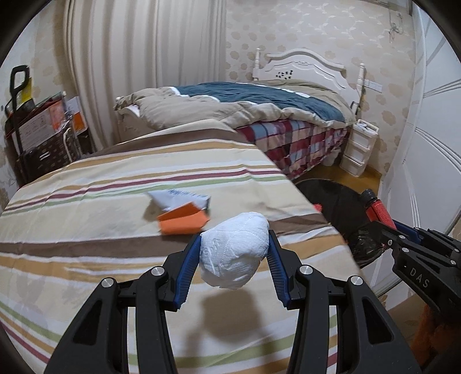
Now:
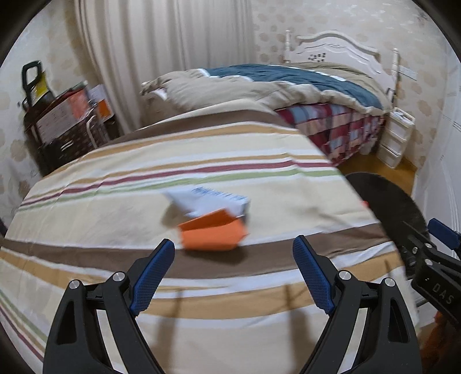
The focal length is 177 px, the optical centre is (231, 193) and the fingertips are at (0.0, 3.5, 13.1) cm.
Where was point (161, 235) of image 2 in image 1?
[143, 227]
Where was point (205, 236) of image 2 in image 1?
[177, 224]
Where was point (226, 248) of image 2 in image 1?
[193, 231]
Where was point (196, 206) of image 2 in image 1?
[171, 203]
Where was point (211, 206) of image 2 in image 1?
[182, 202]
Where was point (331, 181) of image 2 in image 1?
[279, 184]
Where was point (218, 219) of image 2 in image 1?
[187, 210]
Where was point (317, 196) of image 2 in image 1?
[265, 194]
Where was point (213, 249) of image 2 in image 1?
[184, 233]
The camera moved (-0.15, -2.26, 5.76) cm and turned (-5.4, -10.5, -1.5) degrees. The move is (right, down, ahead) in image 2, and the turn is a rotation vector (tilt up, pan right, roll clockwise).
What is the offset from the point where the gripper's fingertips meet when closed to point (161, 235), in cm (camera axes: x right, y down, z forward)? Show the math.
Same point in image 1: (143, 227)
Lens distortion: noticeable, but triangulation still works here
With the camera's turn undone = (143, 227) rotated by (5.4, 10.5, 1.5) degrees = (181, 206)
Parallax in y = 206 - 235 = -29 px
Pixels from centre = 206 - 193 = 13 px
Depth = (focal length · move down - pixels from centre · move ahead) / parallax = (177 · (-2.26) - 13 · 5.76) / (-29) = (-400.02 - 74.88) / (-29) = -474.9 / (-29) = 16.4 cm
Right of the camera ≈ -7.0 cm
Down from the camera ≈ 4.3 cm
Offset = (right, down, depth) - fingertips = (-7.0, 4.3, 16.4) - (0.0, 3.5, 13.1) = (-7.0, 0.8, 3.3) cm
Between the fingers? no
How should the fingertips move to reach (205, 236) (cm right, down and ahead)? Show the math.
Same point in image 1: (177, 224)
Lens distortion: small
With the camera's turn undone = (177, 224) rotated by (5.4, 10.5, 1.5) degrees = (211, 205)
Parallax in y = 205 - 236 = -31 px
Pixels from centre = 205 - 193 = 12 px
Depth = (focal length · move down - pixels from centre · move ahead) / parallax = (177 · (-2.26) - 12 · 5.76) / (-31) = (-400.02 - 69.12) / (-31) = -469.14 / (-31) = 15.1 cm
Right of the camera ≈ -2.3 cm
Down from the camera ≈ 3.8 cm
Offset = (right, down, depth) - fingertips = (-2.3, 3.8, 15.1) - (0.0, 3.5, 13.1) = (-2.3, 0.3, 2.0) cm
Between the fingers? no
